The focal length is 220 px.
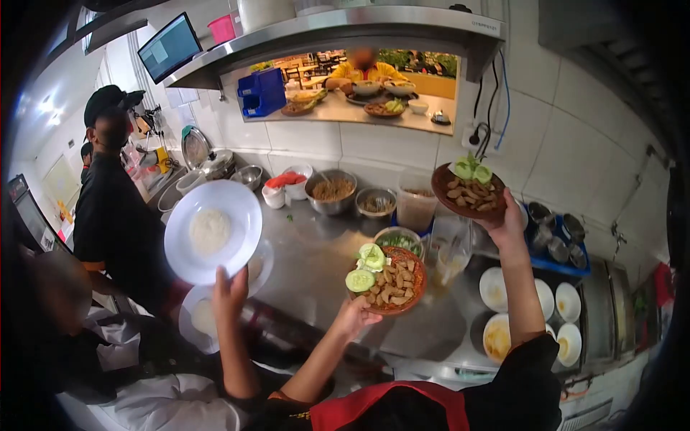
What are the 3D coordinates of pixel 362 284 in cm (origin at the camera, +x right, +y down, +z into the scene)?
(3.2, 13.7, 44.0)

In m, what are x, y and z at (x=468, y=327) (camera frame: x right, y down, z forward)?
(0.366, 0.334, 0.539)

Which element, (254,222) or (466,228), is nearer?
(254,222)

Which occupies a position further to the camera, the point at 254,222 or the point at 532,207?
the point at 532,207

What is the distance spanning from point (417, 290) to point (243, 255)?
0.342 metres

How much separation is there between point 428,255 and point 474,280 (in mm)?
203

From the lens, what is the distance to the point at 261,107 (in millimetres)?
948

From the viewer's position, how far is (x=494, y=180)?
39.6 centimetres

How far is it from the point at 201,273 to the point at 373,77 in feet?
4.722

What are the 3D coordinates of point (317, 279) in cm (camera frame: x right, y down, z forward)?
(-9.8, 20.5, 71.5)

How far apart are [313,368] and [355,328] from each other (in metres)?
0.114

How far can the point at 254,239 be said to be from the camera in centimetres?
38.1

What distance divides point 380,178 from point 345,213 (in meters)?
0.202

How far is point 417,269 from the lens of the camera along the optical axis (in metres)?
0.450

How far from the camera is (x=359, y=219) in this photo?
95.0 cm

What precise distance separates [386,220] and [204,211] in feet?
2.308

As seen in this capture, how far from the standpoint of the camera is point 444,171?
0.437 m

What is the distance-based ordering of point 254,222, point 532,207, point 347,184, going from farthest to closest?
point 347,184
point 532,207
point 254,222

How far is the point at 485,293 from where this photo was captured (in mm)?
554

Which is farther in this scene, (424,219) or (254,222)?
(424,219)

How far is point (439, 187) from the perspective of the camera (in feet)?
1.323

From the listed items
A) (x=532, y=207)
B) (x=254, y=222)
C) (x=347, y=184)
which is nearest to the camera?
(x=254, y=222)

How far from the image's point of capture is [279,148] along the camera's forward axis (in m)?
1.058
